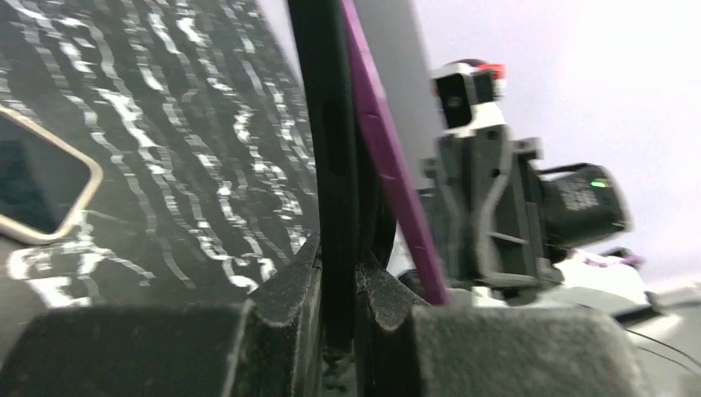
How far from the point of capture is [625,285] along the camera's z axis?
1.381ft

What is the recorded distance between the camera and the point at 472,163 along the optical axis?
0.721ft

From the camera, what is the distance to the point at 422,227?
107 millimetres

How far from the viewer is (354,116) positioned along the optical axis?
0.091m

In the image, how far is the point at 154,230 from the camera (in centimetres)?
31.3

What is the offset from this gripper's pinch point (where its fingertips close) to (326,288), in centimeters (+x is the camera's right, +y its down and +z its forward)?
(-0.3, 0.8, -4.2)

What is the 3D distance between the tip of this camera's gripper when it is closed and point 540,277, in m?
0.133

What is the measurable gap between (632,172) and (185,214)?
682 millimetres

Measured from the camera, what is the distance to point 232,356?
35mm

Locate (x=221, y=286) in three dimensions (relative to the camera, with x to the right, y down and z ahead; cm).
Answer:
(-12.1, 8.3, 34.9)

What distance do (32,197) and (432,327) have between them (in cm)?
29.6

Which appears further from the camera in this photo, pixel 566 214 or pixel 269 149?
pixel 269 149

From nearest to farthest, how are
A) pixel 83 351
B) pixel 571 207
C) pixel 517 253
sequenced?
pixel 83 351 < pixel 517 253 < pixel 571 207

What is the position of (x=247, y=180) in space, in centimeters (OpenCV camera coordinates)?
(-12.0, -2.6, 44.6)

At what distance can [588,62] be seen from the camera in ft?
1.827

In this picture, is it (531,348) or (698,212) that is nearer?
(531,348)

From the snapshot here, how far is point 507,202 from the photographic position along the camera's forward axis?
8.50 inches

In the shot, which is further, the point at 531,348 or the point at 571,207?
the point at 571,207

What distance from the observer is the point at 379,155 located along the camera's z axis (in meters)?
0.099

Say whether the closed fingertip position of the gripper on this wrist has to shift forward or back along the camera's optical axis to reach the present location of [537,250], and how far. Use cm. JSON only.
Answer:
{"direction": "forward", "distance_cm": 6.2}

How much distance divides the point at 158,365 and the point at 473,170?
209 mm

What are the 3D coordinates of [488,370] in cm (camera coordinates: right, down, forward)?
(1.3, 1.5, 3.1)

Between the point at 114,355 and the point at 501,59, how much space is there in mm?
686

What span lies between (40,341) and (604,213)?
0.314m

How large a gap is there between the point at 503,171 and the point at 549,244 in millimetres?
121

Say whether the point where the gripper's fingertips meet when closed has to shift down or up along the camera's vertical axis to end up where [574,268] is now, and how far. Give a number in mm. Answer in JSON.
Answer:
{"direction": "down", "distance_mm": 54}

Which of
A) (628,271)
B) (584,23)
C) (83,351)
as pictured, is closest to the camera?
(83,351)
